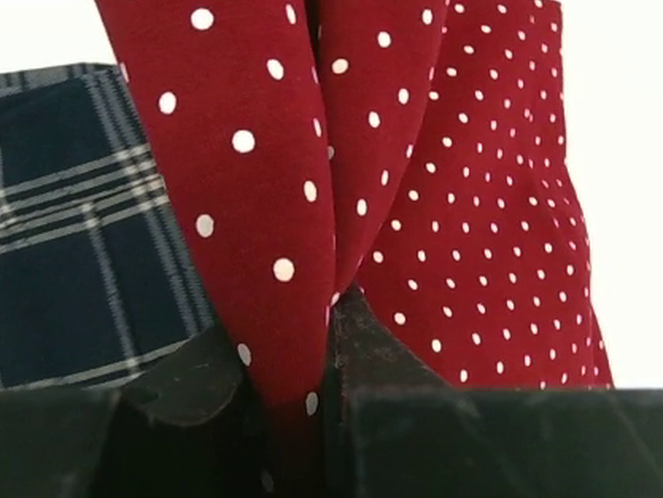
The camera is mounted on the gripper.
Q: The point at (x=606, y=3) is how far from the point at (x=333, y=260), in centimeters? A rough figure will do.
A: 28 centimeters
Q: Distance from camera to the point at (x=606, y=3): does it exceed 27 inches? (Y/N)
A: N
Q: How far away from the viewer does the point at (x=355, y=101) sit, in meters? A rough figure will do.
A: 0.11 meters
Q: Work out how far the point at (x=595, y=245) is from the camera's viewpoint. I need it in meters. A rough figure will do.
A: 0.29 meters
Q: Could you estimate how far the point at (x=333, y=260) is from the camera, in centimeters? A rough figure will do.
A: 10 centimeters
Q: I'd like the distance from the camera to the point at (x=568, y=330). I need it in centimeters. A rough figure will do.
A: 26 centimeters
